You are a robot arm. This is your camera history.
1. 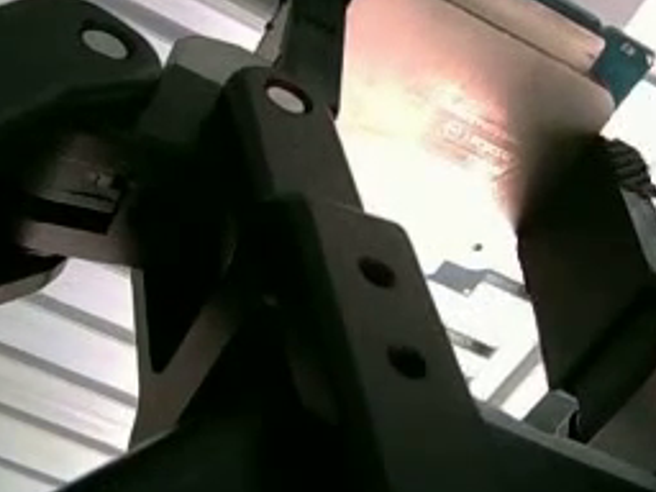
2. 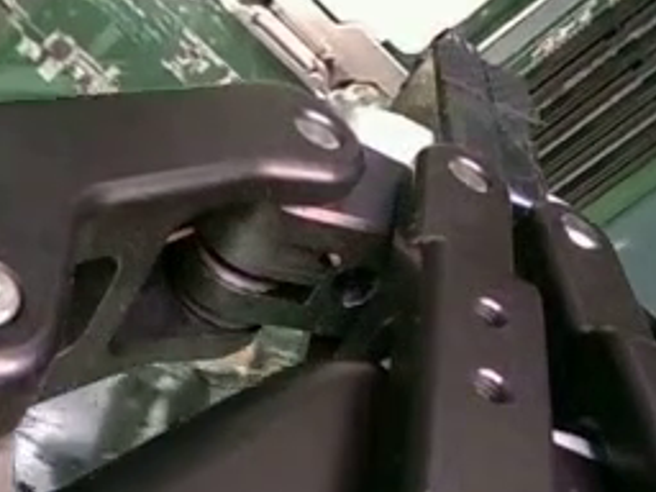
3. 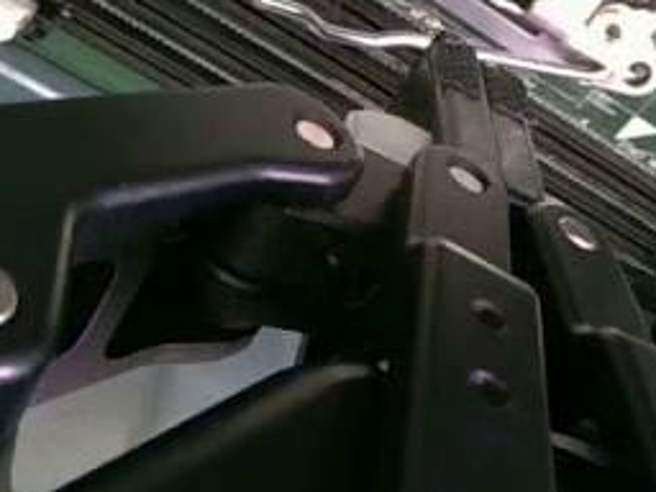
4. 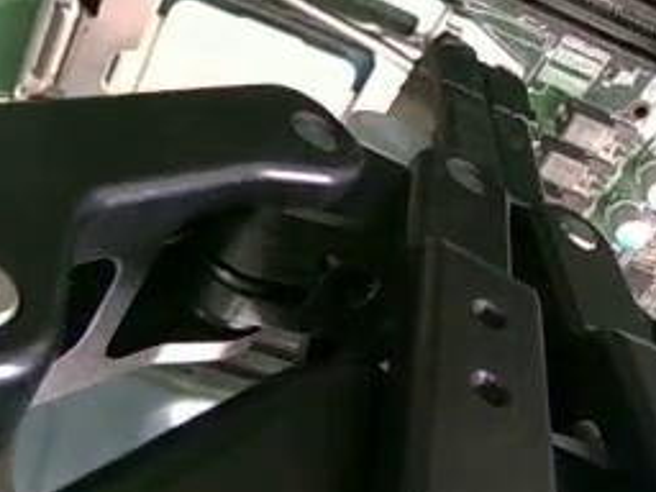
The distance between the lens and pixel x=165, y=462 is 7.3 centimeters.
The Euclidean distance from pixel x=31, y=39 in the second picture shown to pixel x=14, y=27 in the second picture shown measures 0.5 centimeters.
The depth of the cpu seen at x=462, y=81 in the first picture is 14.3 centimeters.
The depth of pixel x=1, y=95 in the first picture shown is 9.2 centimeters.
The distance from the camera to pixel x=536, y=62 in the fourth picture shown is 20.4 centimeters.
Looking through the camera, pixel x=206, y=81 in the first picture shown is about 11.5 centimeters away.
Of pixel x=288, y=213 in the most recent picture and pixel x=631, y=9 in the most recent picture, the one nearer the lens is pixel x=288, y=213 in the most recent picture.
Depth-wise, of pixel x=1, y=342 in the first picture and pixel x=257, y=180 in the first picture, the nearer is pixel x=257, y=180 in the first picture.
